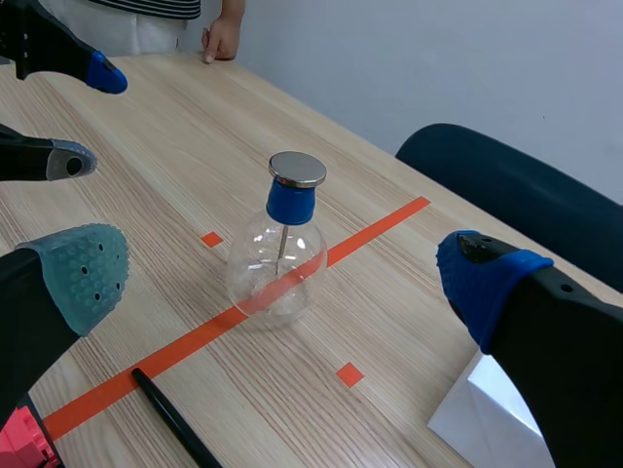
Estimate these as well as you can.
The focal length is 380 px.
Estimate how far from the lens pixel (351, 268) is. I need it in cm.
45.2 cm

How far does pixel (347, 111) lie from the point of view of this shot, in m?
1.246 m

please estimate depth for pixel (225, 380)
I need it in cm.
32.0 cm

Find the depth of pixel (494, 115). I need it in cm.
109.9 cm

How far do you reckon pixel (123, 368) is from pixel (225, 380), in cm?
8.4 cm

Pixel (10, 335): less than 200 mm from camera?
yes

